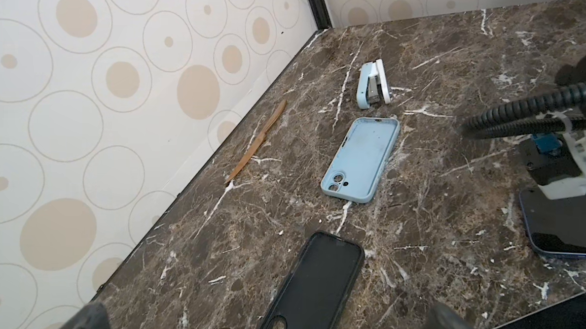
**State whether the fingertips appear to the right or left of the light blue phone case at x=351, y=179 in the image.
A) left B) right**
A) left

**With respect to the picture, does the light blue phone case at x=351, y=179 head down or up to reach the black phone case at x=315, y=290?
A) down B) up**
A) down

**To line up with the black phone case at x=315, y=290, should the gripper head left or head right?
A) right B) left**
A) right

